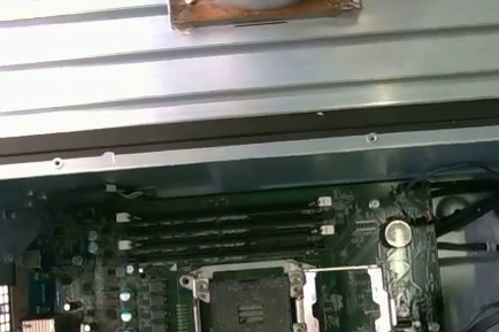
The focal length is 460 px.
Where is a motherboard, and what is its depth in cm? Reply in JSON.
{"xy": [137, 275], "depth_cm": 34.3}
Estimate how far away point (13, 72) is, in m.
0.379
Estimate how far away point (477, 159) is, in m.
0.295
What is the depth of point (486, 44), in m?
0.371
